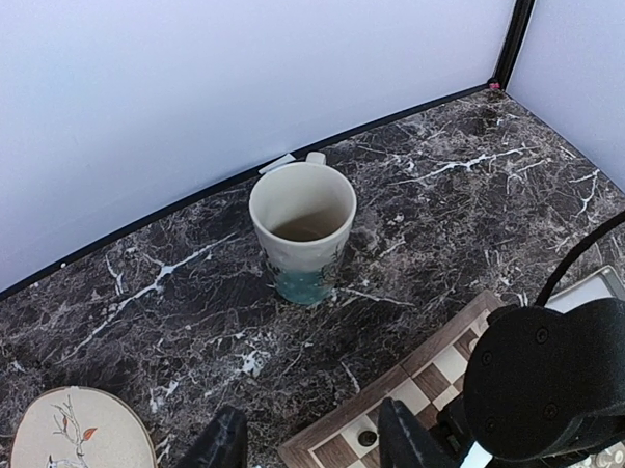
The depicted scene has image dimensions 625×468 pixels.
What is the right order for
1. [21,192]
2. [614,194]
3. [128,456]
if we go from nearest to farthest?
[128,456], [21,192], [614,194]

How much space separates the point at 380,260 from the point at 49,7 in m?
0.47

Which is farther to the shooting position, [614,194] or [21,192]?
[614,194]

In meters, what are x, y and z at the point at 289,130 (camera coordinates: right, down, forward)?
(-0.036, -0.160, 0.534)

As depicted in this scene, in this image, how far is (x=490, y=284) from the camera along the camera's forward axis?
406 millimetres

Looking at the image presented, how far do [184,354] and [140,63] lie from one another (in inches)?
12.92

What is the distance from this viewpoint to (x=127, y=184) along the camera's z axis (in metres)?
0.44

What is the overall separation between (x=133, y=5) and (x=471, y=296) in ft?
1.65

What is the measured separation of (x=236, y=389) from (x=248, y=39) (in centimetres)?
40.1

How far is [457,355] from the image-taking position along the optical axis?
332 mm

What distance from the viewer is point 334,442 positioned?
0.28 metres

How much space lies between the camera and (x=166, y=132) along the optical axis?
1.374ft

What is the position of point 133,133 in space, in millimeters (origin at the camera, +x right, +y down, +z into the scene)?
(-222, -125, 393)

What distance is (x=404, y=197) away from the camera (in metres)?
0.49

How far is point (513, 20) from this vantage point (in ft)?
1.96

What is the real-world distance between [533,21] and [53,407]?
3.452ft

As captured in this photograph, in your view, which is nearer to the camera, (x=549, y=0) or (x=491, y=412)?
(x=491, y=412)

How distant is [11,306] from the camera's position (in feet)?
1.25

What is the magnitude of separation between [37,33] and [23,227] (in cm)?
26.4

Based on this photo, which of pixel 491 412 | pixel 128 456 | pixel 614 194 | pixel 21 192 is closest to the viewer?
pixel 491 412

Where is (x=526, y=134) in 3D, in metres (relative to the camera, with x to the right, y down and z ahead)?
(0.416, -0.191, 0.587)

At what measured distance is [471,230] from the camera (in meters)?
0.45

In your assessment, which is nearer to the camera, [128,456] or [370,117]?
[128,456]
